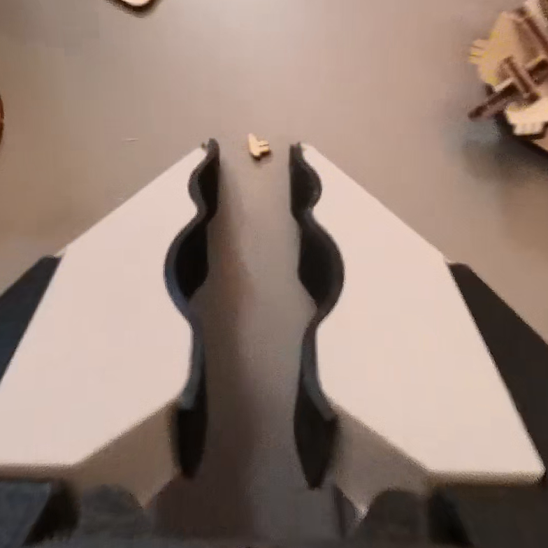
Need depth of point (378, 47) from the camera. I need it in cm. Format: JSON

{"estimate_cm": 15.7}

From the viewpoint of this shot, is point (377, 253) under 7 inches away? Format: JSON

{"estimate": true}

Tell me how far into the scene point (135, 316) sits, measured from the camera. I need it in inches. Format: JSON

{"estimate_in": 3.3}

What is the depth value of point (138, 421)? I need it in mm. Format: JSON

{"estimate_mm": 71}

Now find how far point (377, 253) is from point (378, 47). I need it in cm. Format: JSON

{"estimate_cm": 8.8}

